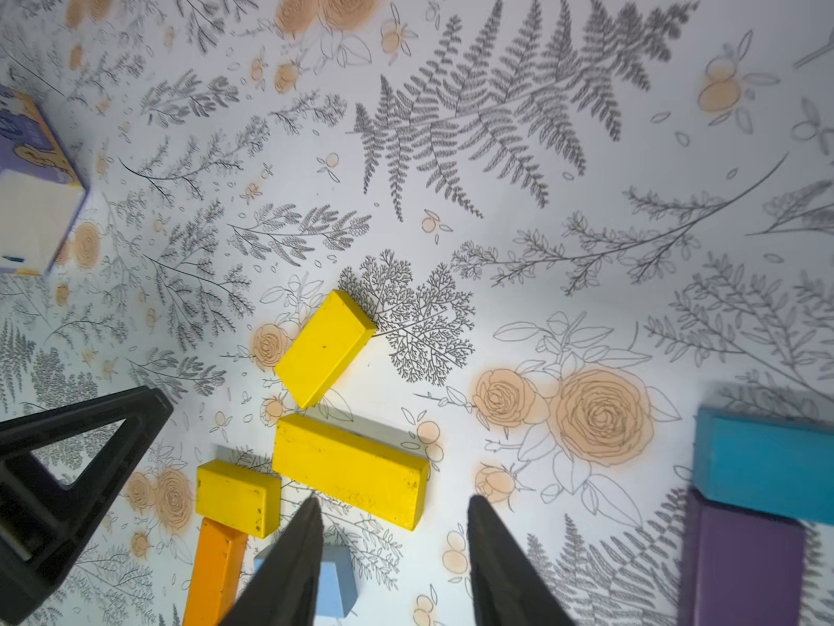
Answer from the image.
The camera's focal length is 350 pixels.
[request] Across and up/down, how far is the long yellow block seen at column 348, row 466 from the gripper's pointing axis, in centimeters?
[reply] Left 2.2cm, down 6.0cm
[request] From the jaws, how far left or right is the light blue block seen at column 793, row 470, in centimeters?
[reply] Right 13.5cm
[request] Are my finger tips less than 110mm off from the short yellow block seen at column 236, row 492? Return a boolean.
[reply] False
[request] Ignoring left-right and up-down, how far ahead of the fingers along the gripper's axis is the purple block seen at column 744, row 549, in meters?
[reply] 0.014m
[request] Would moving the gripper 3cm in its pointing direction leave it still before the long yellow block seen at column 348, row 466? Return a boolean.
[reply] True
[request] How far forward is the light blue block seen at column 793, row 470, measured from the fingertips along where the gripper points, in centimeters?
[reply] 2.2cm
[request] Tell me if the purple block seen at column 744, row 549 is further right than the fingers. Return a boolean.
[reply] True
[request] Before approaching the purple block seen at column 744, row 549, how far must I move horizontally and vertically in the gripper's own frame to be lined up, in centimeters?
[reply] Right 12.4cm, down 3.5cm
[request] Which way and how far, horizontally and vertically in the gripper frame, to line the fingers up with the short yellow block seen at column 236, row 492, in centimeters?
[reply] Left 9.5cm, down 9.9cm
